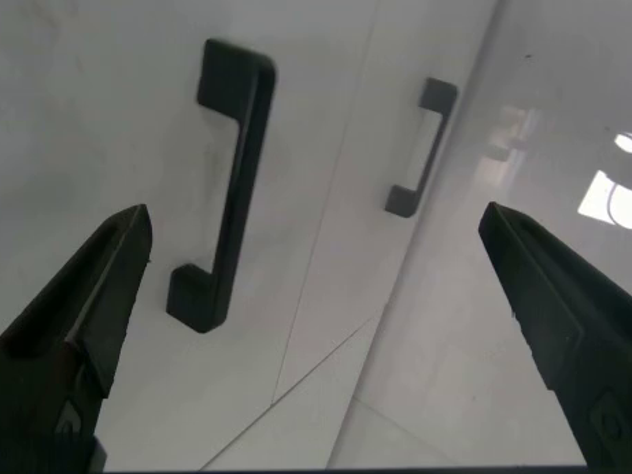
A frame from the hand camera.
nearer item, point x=461, y=177 vs point x=409, y=393: point x=461, y=177
Euclidean distance point x=547, y=426 to point x=440, y=243 (cm): 24.2
deeper object, point x=347, y=450 vs point x=498, y=126: point x=347, y=450
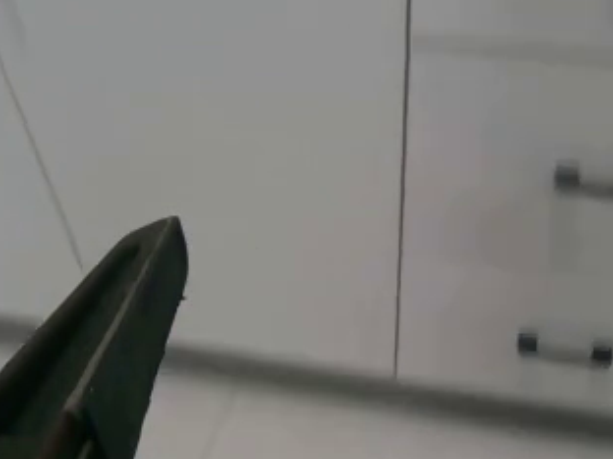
nearer item, point x=388, y=12 vs point x=166, y=132: point x=388, y=12
Euclidean distance point x=34, y=275 to point x=81, y=4 (cm): 38.3
deeper object, point x=407, y=316 vs point x=81, y=4: point x=407, y=316
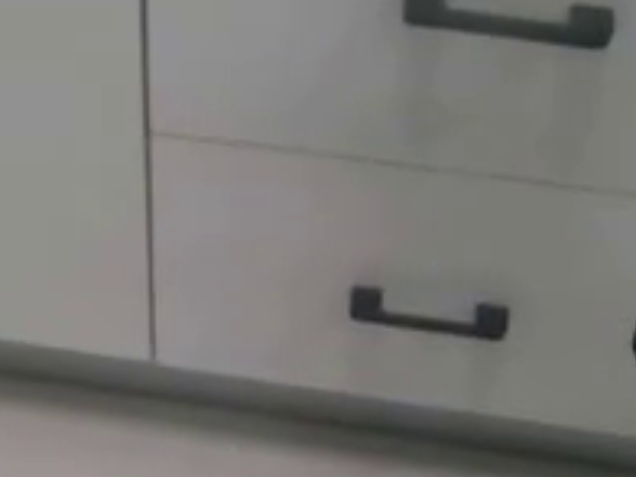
nearer item, point x=488, y=361 vs point x=446, y=439: point x=488, y=361
Euclidean distance point x=381, y=371 to point x=488, y=361 (cm): 7.2
deeper object, point x=550, y=439 vs point x=468, y=189: point x=550, y=439
